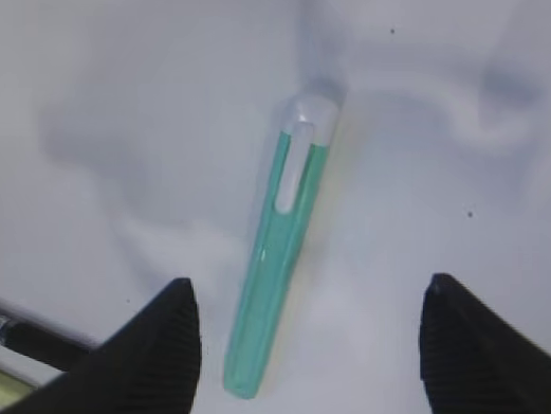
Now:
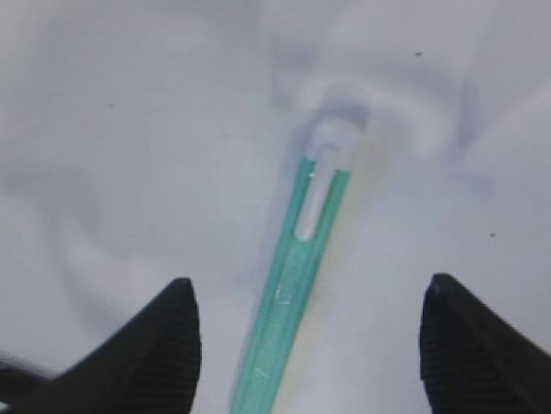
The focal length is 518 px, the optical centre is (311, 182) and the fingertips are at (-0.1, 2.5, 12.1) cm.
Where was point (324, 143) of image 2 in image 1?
[299, 119]
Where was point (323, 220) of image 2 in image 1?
[302, 193]
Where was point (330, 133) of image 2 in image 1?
[304, 111]
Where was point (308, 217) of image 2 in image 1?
[288, 190]
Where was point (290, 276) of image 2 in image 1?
[274, 247]
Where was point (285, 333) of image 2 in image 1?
[271, 300]
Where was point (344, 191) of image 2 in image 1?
[323, 164]
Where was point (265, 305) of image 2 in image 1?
[252, 274]
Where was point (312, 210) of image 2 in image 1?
[291, 183]
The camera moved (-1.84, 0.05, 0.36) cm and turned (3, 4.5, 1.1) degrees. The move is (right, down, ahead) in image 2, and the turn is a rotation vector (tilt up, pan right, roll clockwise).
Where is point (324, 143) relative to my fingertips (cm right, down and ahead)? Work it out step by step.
Same point in image 1: (299, 119)
Lens distortion: small
Without the rotation = (299, 119) rotated by (-3, -4.5, -1.1) degrees = (257, 147)
Shift in x = 257 - 324 = -67 px
Pixels from centre = 257 - 311 = -54 px
Depth = (focal length * move right - pixels from centre * move ahead) / shift = (518 * (-1.84) - (-54) * 0.36) / (-67) = (-953.12 - (-19.44)) / (-67) = -933.68 / (-67) = 13.9 cm
Right of the camera = (x - centre x) * depth / focal length = (324 - 311) * 13.9 / 518 = 0.3 cm
Down from the camera = (y - centre y) * depth / focal length = (143 - 182) * 13.9 / 518 = -1.0 cm
From the fingertips = (right, down, depth) - fingertips = (0.3, -1.0, 13.9) - (-0.1, 2.5, 12.1) = (0.4, -3.5, 1.8) cm
Between the fingers? no
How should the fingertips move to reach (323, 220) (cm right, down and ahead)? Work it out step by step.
Same point in image 1: (302, 193)
Lens distortion: small
Without the rotation = (302, 193) rotated by (-3, -4.5, -1.1) degrees = (262, 221)
Shift in x = 262 - 323 = -61 px
Pixels from centre = 262 - 311 = -49 px
Depth = (focal length * move right - pixels from centre * move ahead) / shift = (518 * (-1.84) - (-49) * 0.36) / (-61) = (-953.12 - (-17.64)) / (-61) = -935.48 / (-61) = 15.3 cm
Right of the camera = (x - centre x) * depth / focal length = (323 - 311) * 15.3 / 518 = 0.4 cm
Down from the camera = (y - centre y) * depth / focal length = (220 - 182) * 15.3 / 518 = 1.1 cm
From the fingertips = (right, down, depth) - fingertips = (0.4, 1.1, 15.3) - (-0.1, 2.5, 12.1) = (0.5, -1.4, 3.2) cm
Between the fingers? no
